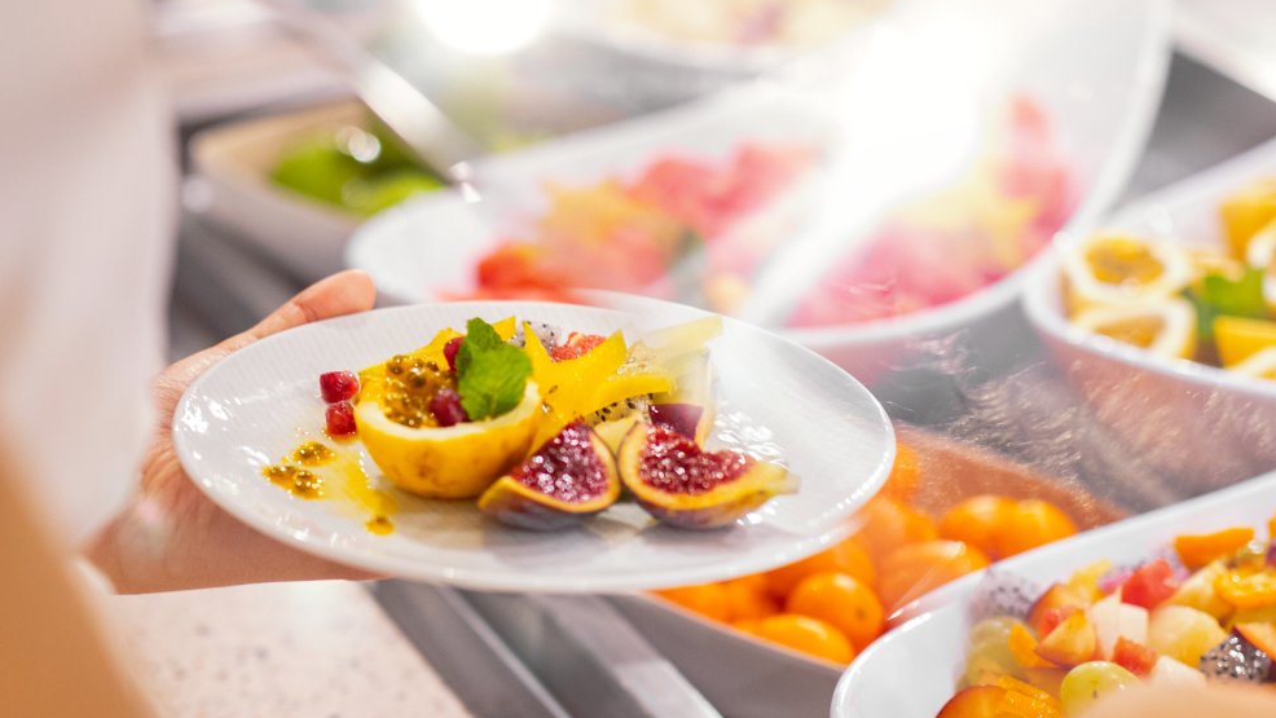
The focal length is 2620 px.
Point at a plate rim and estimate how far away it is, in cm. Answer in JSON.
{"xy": [540, 578], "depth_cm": 74.3}
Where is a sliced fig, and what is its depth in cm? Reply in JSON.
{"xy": [695, 478], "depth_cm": 74.0}
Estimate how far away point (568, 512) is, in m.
0.739
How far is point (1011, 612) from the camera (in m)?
0.811
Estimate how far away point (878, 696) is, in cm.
79.2
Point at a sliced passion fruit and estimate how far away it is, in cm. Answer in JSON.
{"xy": [441, 444], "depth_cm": 73.8}
